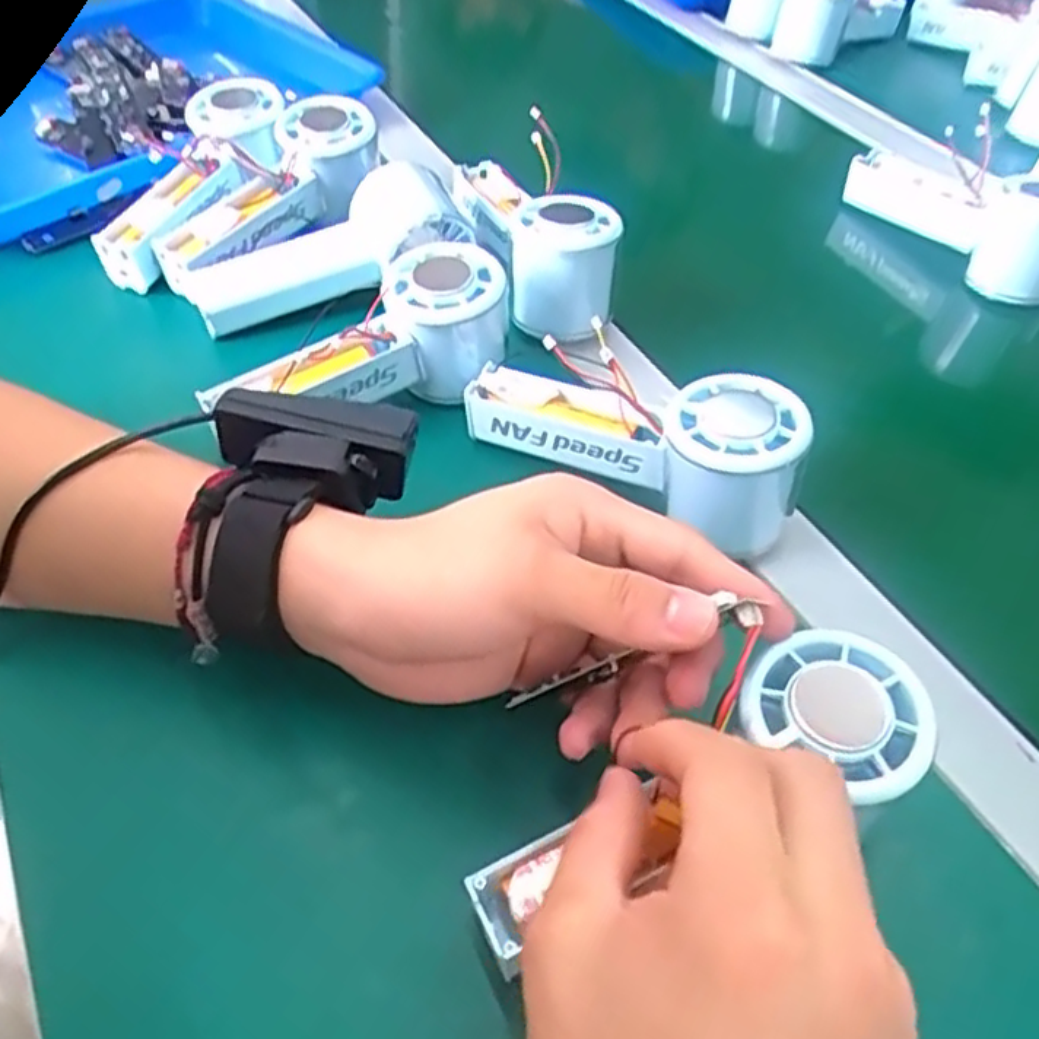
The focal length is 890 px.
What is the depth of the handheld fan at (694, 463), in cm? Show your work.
Edge pixels: (486, 366), (795, 508)
Actual size ≈ 14.9 cm
Size in the image = √((795 − 486)² + (508 − 366)²) = 340 px
Distance from the camera = focal length × actual size ÷ size in the image = 890 × 14.9 ÷ 340 = 39.0 cm
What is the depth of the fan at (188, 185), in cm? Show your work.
Edge pixels: (277, 87), (101, 264)
Actual size ≈ 14.3 cm
Size in the image = √((277 − 101)² + (264 − 87)²) = 250 px
Distance from the camera = focal length × actual size ÷ size in the image = 890 × 14.3 ÷ 250 = 50.9 cm
